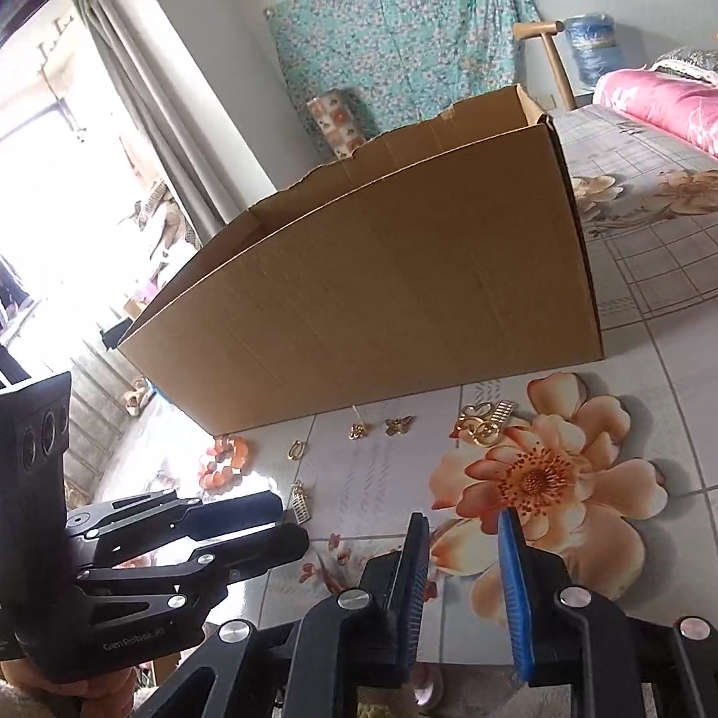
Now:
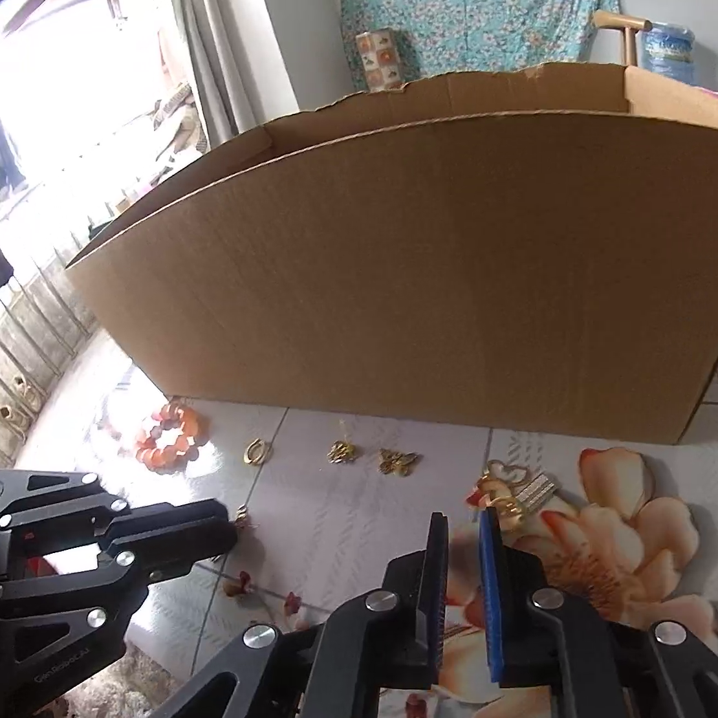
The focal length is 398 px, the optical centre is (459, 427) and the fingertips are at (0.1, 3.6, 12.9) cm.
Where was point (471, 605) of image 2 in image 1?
[461, 502]
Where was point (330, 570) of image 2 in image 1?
[359, 510]
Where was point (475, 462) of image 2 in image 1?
[453, 410]
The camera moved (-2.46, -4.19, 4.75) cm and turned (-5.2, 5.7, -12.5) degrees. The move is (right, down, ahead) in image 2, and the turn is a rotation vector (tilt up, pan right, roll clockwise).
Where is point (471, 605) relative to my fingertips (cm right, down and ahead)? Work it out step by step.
Match in image 1: (461, 502)
Lens distortion: too large to triangulate
Depth by eye ≈ 11.8 cm
Right of the camera ≈ 0.4 cm
Down from the camera ≈ 5.6 cm
Offset = (right, down, depth) - fingertips = (0.4, 5.6, 11.8) - (0.1, 3.6, 12.9) = (0.3, 2.0, -1.1) cm
Between the fingers? maybe
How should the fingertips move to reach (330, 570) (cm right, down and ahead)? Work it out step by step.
Match in image 1: (359, 510)
Lens distortion: too large to triangulate
Depth by eye ≈ 13.2 cm
Right of the camera ≈ -4.7 cm
Down from the camera ≈ 5.2 cm
Offset = (right, down, depth) - fingertips = (-4.7, 5.2, 13.2) - (0.1, 3.6, 12.9) = (-4.8, 1.6, 0.3) cm
Between the fingers? maybe
